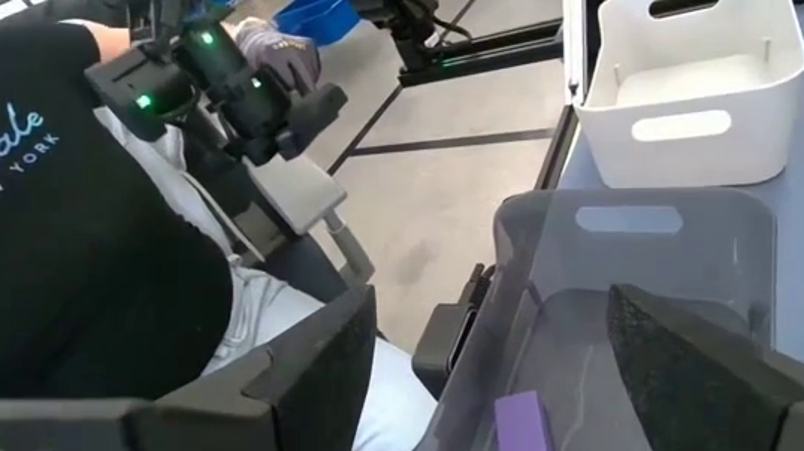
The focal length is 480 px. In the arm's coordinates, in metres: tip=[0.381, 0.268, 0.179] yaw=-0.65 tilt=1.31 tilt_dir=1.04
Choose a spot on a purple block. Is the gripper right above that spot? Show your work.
Purple block: at (526, 430)
Going straight down, the gripper lands: below the picture
Gap right in the picture: about -0.037 m
Gap up in the picture: about 0.060 m
Picture right, in the arm's axes = (cos(yaw), sin(yaw)) = (cos(-0.65), sin(-0.65)) = (0.796, -0.605)
Picture up, in the arm's axes = (-sin(yaw), cos(yaw)) = (0.605, 0.796)
Move = gap right * picture right + gap up * picture up = -0.037 * (0.796, -0.605) + 0.060 * (0.605, 0.796) = (0.007, 0.070) m
Target = tip + move = (0.381, 0.268) + (0.007, 0.070) = (0.388, 0.338) m
Distance to move = sqrt(0.007^2 + 0.070^2) = 0.070 m
Lined up (within 0.02 m)? 0.070 >= 0.02, so no
